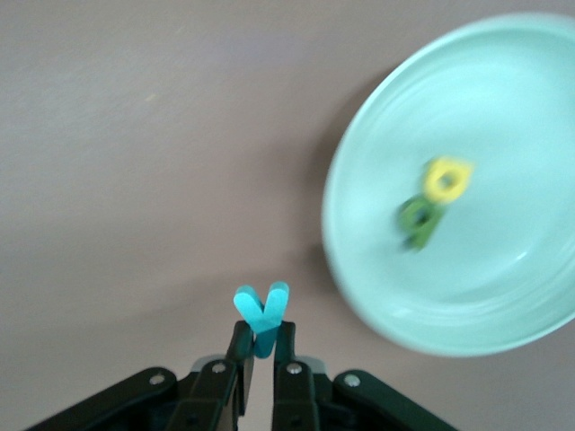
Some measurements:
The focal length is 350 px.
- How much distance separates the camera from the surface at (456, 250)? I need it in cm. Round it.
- Its depth is about 23 cm.
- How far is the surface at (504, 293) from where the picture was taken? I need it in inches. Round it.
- The camera is 9 in from the surface at (504, 293).
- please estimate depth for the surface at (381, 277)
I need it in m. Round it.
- Somewhere near 0.23 m.
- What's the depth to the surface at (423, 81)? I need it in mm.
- 194 mm from the camera.
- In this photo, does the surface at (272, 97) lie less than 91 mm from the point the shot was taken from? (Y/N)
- N
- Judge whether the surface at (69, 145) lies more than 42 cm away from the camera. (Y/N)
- N
